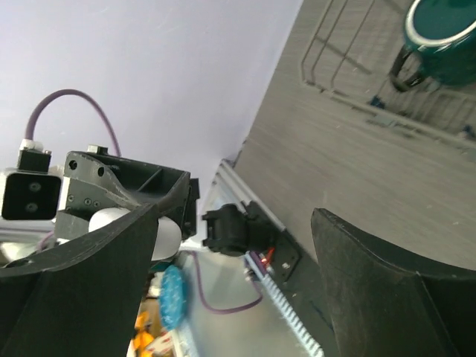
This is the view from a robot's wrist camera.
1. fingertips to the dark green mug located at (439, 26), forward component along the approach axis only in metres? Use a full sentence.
The gripper's remaining advance to be level with the dark green mug located at (439, 26) is 0.202 metres.
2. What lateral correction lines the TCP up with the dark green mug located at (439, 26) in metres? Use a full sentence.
The TCP must translate sideways to align with the dark green mug located at (439, 26), by 0.190 metres to the right.
